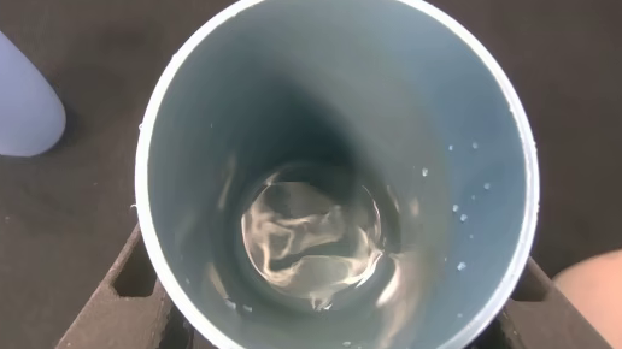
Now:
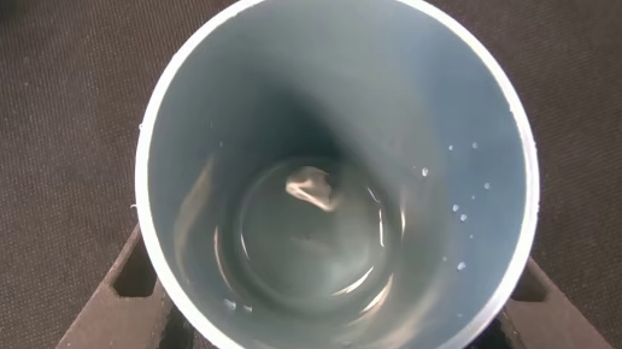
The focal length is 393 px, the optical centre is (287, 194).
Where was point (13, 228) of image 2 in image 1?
[91, 281]
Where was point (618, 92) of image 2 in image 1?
hidden
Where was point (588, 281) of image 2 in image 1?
hidden
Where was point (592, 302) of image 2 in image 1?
hidden
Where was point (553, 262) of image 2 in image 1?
hidden
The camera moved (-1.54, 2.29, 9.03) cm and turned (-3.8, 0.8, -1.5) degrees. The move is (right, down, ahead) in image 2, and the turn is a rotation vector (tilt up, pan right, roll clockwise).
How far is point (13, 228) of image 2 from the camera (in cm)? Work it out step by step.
Same point in image 1: (91, 281)
Lens distortion: small
Without the rotation = (91, 281) rotated by (3.8, -0.8, 1.5) degrees = (85, 249)
Shift in x = 85 - 13 = 72 px
Pixels from centre = 85 - 287 = -202 px
Depth = (focal length * move right - pixels from centre * move ahead) / shift = (393 * (-1.54) - (-202) * 9.03) / 72 = (-605.22 - (-1824.06)) / 72 = 1218.84 / 72 = 16.9 cm
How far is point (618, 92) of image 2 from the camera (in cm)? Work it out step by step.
Same point in image 1: hidden, so can't triangulate
Depth: about 18.5 cm
